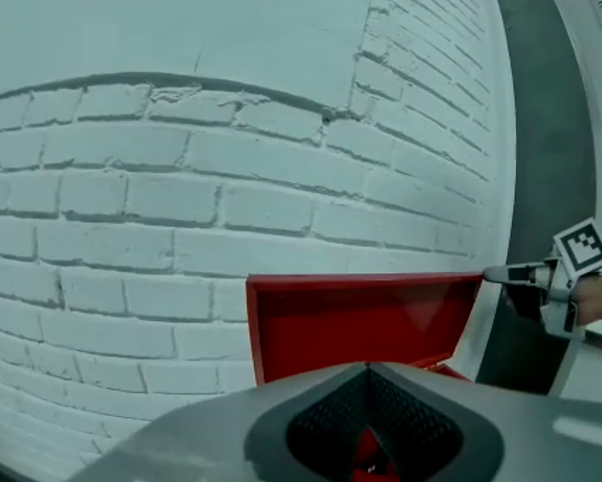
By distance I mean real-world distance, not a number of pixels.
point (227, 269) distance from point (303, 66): 30cm.
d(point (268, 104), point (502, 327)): 66cm.
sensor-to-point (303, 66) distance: 27cm.
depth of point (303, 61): 27cm.
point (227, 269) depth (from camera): 28cm.
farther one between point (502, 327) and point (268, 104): Point (502, 327).
